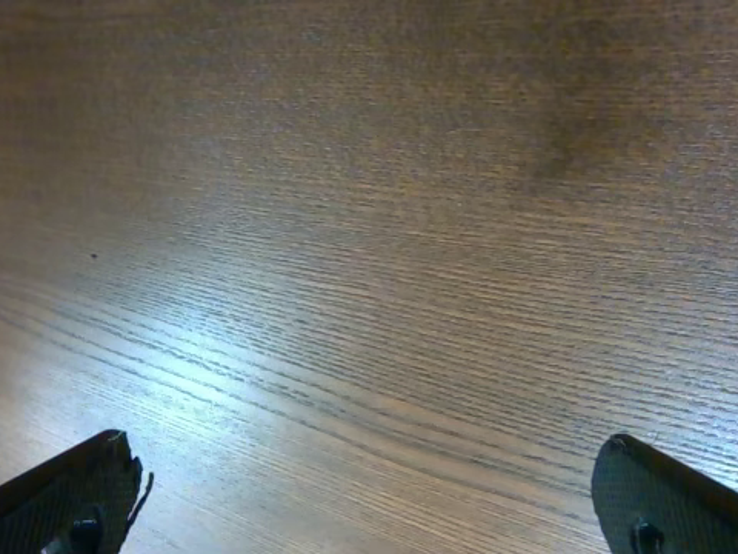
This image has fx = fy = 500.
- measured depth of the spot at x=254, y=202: 19.8 centimeters
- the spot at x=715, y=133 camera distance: 12.7 centimeters
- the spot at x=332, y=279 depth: 19.0 centimeters
